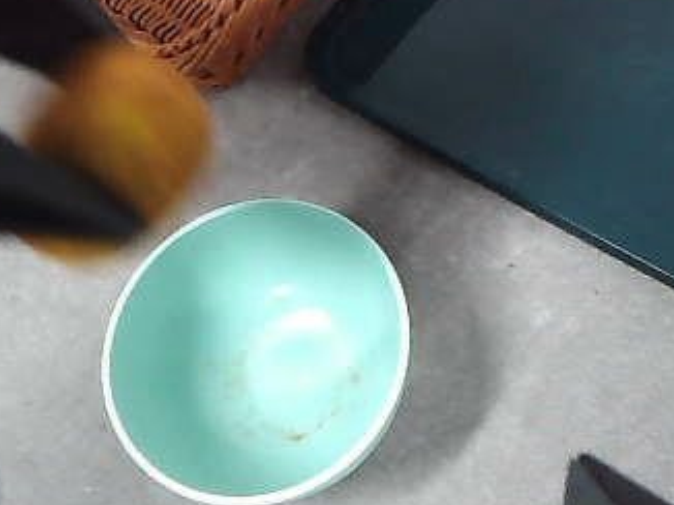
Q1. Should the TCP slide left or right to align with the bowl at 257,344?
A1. left

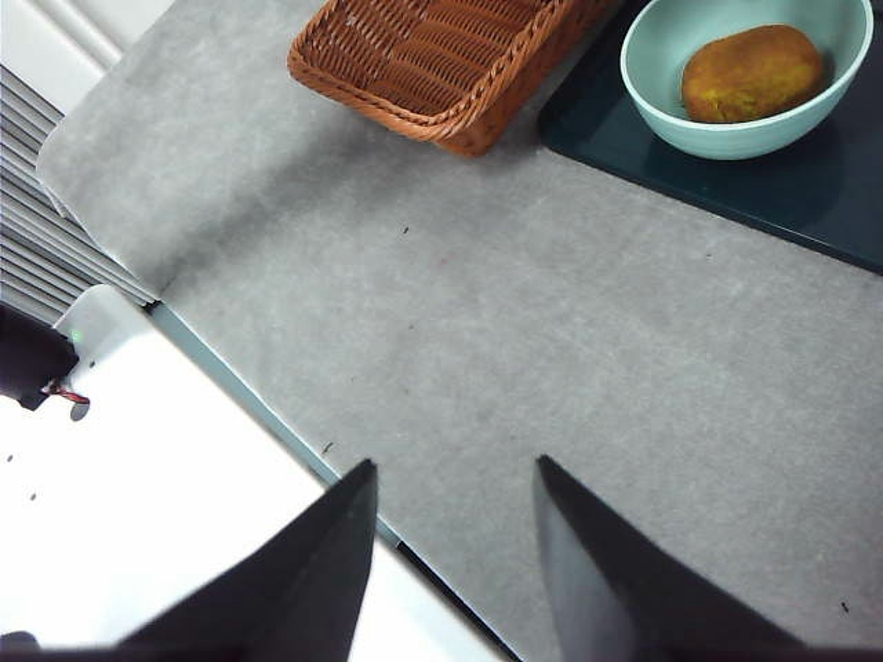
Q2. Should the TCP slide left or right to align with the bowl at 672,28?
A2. right

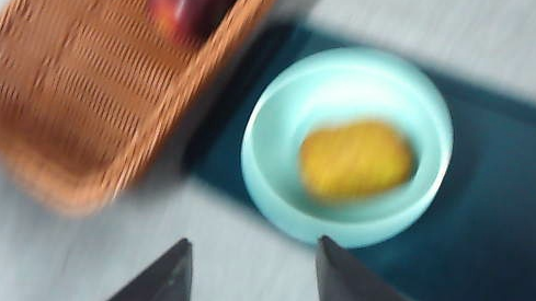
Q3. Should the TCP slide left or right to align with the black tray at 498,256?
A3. right

